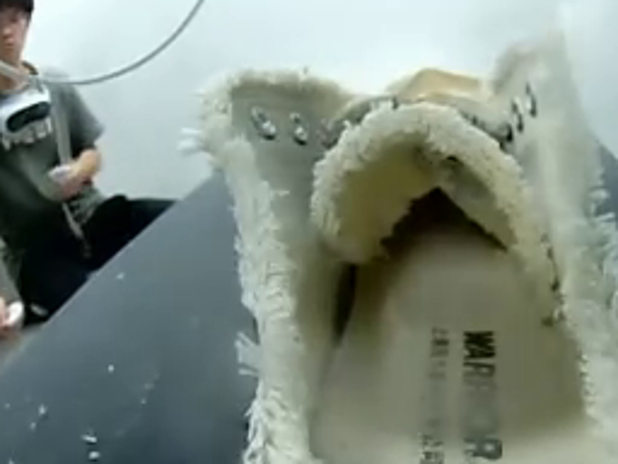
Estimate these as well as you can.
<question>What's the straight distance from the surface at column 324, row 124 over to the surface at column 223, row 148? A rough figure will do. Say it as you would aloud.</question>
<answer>two inches</answer>
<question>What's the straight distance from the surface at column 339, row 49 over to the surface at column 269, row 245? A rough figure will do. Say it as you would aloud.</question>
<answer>fifty-eight inches</answer>
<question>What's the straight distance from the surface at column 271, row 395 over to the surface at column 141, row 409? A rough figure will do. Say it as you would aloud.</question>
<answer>four inches</answer>
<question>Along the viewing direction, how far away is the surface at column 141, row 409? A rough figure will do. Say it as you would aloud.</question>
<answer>seven inches</answer>
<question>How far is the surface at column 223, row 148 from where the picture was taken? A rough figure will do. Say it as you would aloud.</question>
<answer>five inches</answer>
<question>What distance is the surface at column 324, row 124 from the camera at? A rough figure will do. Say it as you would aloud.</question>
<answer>seven inches</answer>
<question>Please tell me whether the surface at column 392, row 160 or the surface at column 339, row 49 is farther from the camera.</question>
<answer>the surface at column 339, row 49</answer>
